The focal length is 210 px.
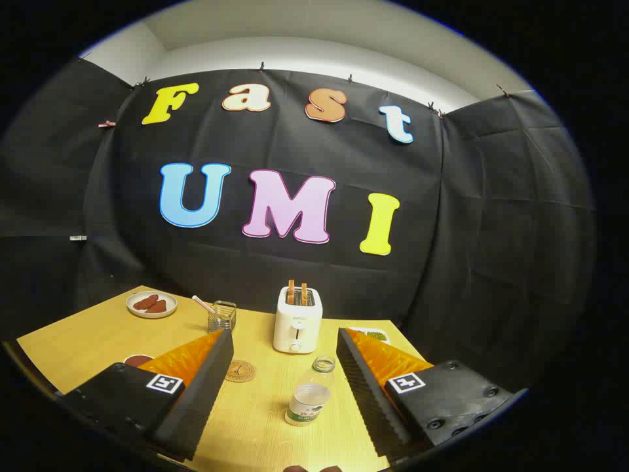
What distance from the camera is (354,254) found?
2.917 feet

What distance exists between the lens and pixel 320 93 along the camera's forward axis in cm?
86.3

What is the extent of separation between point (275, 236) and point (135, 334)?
647 mm

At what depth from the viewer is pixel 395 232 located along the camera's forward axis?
92.4cm

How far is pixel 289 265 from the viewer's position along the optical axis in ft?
2.756

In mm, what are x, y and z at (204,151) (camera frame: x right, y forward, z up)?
(-459, 773, 431)

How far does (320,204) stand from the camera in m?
0.860

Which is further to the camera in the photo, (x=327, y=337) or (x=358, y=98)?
(x=358, y=98)

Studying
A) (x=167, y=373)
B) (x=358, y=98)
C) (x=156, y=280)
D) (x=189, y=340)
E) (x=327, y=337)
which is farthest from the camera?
(x=358, y=98)

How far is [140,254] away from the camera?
74.2 cm

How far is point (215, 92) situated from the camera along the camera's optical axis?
76.7cm

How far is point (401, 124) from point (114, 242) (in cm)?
163.3

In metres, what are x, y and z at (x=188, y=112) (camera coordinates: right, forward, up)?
(-0.585, 0.747, 0.714)

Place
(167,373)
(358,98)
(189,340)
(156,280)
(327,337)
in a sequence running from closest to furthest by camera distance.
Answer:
(167,373), (189,340), (327,337), (156,280), (358,98)

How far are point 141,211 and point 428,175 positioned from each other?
1400 millimetres

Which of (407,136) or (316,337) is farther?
(407,136)

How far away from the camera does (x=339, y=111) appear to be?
0.878m

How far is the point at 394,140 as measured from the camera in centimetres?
92.4

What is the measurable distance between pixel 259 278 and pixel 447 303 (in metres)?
0.900

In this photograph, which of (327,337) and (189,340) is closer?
(189,340)

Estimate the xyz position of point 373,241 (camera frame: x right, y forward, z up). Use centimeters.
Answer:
(25.4, 90.4, -2.6)

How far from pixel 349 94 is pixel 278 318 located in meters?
1.203

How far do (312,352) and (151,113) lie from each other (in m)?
1.435
